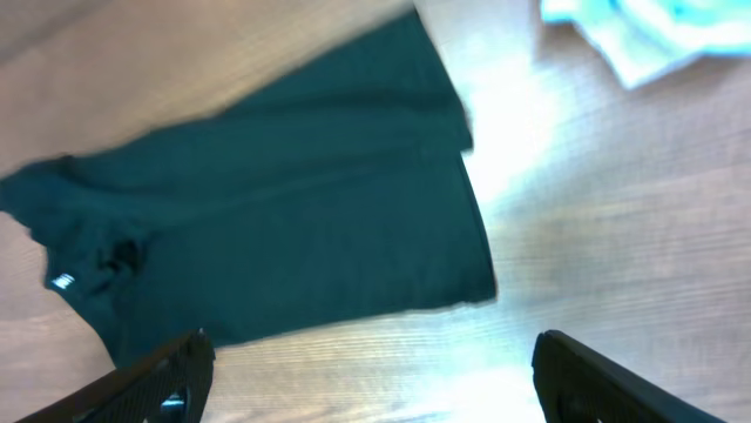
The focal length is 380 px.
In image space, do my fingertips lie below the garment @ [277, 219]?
yes
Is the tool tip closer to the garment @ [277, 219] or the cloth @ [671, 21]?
cloth
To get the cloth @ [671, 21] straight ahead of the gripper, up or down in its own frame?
up
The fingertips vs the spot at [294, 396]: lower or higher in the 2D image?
higher
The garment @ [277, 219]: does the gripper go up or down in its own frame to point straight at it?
down
